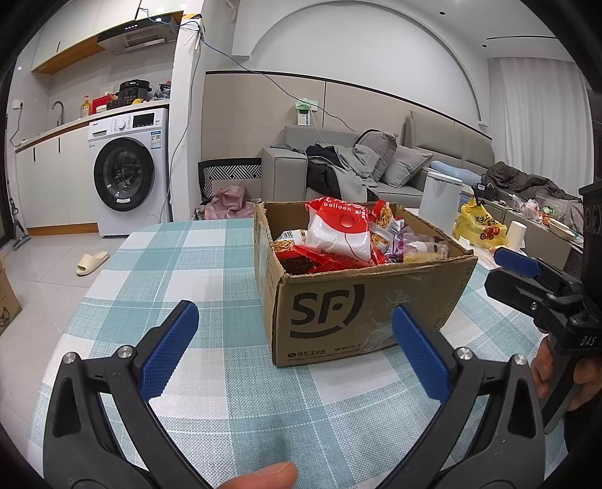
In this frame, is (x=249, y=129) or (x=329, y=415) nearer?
(x=329, y=415)

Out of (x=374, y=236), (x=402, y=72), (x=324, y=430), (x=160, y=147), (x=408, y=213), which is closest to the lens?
(x=324, y=430)

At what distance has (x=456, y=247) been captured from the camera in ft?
0.70

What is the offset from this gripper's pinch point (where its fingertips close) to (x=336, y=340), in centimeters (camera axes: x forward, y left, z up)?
(5.3, -3.6, -5.6)

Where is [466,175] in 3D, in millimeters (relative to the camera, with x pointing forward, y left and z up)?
(1971, -1882, 664)

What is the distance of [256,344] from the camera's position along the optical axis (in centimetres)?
21.9

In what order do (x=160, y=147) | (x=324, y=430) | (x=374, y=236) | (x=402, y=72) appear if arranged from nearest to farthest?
1. (x=324, y=430)
2. (x=374, y=236)
3. (x=160, y=147)
4. (x=402, y=72)

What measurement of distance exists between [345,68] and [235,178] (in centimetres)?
160.4

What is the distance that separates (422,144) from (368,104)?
0.83 metres

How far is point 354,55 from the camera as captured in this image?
72.07 inches

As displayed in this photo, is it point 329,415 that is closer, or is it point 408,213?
point 329,415

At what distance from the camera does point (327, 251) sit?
17.0 cm

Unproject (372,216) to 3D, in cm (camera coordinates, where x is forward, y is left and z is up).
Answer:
(25.6, -8.9, 2.2)

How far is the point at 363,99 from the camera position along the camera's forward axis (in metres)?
2.05

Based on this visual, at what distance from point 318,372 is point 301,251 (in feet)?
0.39

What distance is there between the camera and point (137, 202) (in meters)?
1.32

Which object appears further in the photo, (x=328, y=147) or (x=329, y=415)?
(x=328, y=147)

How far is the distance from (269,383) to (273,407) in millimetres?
25

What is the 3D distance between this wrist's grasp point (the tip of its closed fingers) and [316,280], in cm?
2.5

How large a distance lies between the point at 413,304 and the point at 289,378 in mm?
132

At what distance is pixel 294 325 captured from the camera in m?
0.16

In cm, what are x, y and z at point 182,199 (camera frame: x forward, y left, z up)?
(149.3, 79.8, 25.3)

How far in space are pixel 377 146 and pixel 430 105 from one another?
150.7 cm

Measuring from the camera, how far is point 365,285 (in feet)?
0.53

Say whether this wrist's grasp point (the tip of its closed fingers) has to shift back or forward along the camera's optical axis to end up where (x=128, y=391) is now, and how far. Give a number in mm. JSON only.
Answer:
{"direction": "back", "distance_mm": 88}

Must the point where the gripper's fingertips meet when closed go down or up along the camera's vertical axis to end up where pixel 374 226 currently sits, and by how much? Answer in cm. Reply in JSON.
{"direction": "up", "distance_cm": 4.6}

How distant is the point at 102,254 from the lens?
112.9 cm
